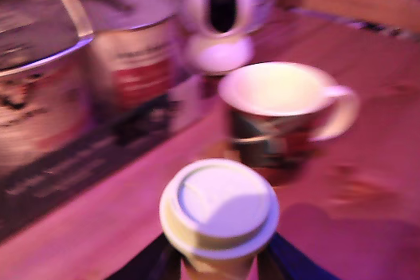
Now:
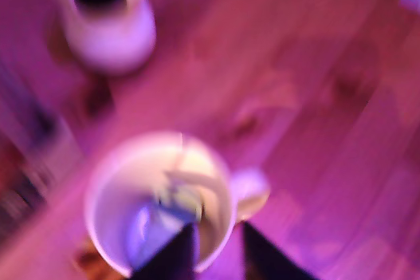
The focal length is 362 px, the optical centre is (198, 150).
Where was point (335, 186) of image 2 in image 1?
[403, 136]
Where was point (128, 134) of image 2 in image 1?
hidden
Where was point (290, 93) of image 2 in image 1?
[355, 87]
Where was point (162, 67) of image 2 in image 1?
hidden
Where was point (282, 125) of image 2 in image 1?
[351, 103]
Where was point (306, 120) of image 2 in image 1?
[371, 101]
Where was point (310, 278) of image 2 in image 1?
on the gripper
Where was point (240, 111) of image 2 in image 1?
hidden
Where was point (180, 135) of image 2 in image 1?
hidden
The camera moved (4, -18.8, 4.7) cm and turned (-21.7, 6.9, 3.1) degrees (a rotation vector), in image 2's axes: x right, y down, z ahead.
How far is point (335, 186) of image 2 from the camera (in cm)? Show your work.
Match in image 1: (403, 136)
Lens distortion: small
With the camera's turn undone = (403, 136) rotated by (21.7, -6.9, -3.1) degrees = (360, -16)
Disparity in y = -16 − 186 = -202 px
Pixels from centre = -16 − 150 = -166 px
Depth = (focal length × move down − pixels from centre × move ahead) / disparity = (362 × (-18.8) − (-166) × 4.7) / (-202) = (-6805.6 − (-780.2)) / (-202) = -6025.4 / (-202) = 29.8 cm
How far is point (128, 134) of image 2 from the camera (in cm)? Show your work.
Match in image 1: hidden, so can't triangulate
Estimated depth ≈ 31.6 cm
